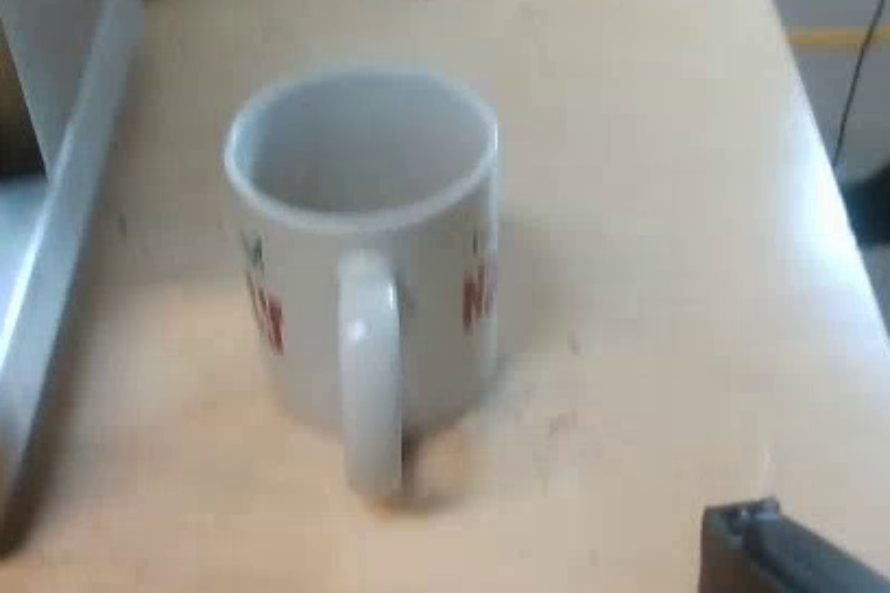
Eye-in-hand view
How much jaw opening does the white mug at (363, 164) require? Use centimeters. 7.5 centimeters
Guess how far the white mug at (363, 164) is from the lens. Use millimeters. 442 millimeters
